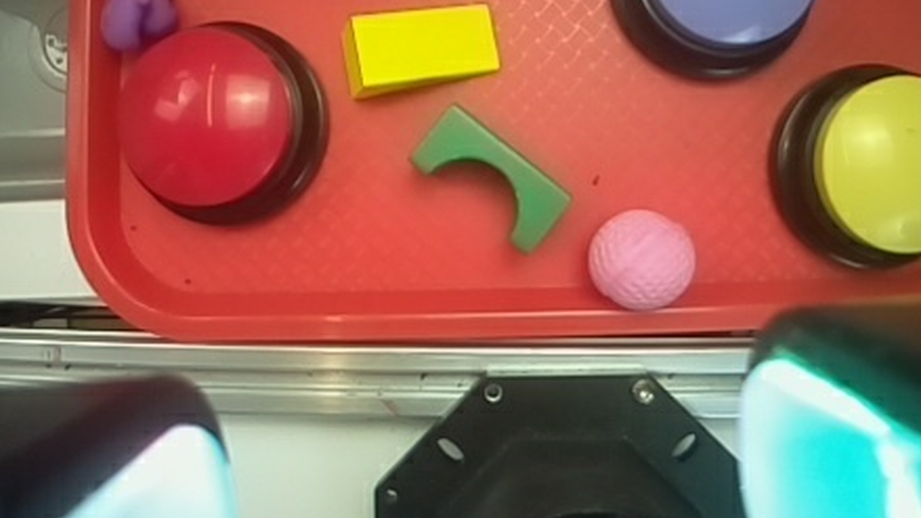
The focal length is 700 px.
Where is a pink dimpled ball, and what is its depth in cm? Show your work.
Location: (640, 259)
Opposite edges: (588, 261), (695, 261)
Size in the image = 695 - 588 = 107 px
Real size ~ 4.3 cm
Depth = focal length * real size / size in the image = 700 * 4.3 / 107 = 28.1 cm
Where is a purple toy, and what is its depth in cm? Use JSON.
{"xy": [135, 11], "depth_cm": 28.2}
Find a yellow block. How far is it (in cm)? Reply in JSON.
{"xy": [422, 49], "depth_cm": 28.9}
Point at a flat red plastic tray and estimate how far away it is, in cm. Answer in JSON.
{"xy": [531, 290], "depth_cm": 29.2}
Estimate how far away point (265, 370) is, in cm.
28.9
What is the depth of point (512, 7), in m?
0.302
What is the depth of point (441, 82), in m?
0.297
